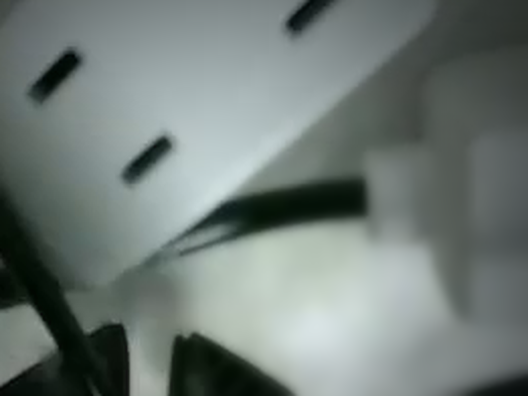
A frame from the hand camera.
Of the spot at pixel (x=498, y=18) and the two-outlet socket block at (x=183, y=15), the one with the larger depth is the spot at pixel (x=498, y=18).
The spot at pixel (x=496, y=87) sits 4.2 inches from the camera.
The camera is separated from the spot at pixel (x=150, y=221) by 3.9 inches.
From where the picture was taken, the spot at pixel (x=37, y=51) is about 3.6 inches away.
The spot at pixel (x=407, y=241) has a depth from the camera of 4.6 inches.
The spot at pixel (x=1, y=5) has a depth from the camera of 3.6 inches.
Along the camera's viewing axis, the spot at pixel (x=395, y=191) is 4.5 inches out.
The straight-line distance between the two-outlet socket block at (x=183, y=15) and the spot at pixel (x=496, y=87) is 1.5 inches.
